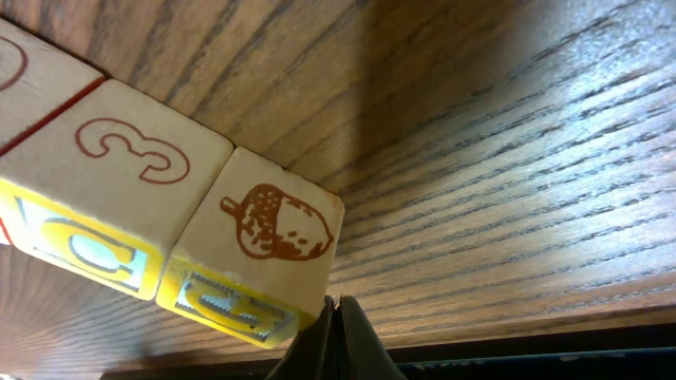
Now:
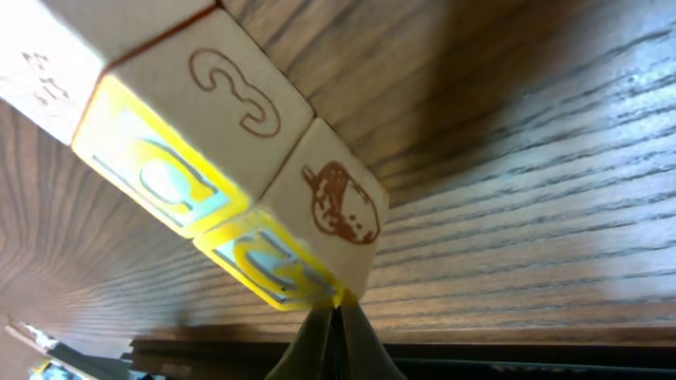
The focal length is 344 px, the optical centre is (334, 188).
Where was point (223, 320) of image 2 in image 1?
[183, 347]
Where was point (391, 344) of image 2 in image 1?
hidden
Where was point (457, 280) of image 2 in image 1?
[369, 296]
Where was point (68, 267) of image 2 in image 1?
[19, 313]
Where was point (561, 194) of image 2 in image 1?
[423, 225]
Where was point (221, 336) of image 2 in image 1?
[185, 361]
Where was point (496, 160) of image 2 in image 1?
[364, 202]
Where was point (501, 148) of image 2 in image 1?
[364, 193]
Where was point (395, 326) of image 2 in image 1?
hidden
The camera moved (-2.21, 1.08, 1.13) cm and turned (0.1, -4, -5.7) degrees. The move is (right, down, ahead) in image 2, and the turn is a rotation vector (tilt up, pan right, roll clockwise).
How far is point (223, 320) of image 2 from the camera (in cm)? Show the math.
In image 1: (183, 347)
Lens distortion: small
Corrected for the turn = (183, 347) rotated by (-0.1, 4, 5.7) degrees = (196, 329)
Shift in x = 196 - 223 = -27 px
Pixels from centre = 196 - 334 = -138 px
Depth = (focal length * move right - pixels from centre * move ahead) / shift = (344 * (-2.21) - (-138) * 1.13) / (-27) = (-760.24 - (-155.94)) / (-27) = -604.3 / (-27) = 22.4 cm
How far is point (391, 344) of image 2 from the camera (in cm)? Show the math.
In image 1: hidden, so can't triangulate
Estimated depth ≈ 15.6 cm
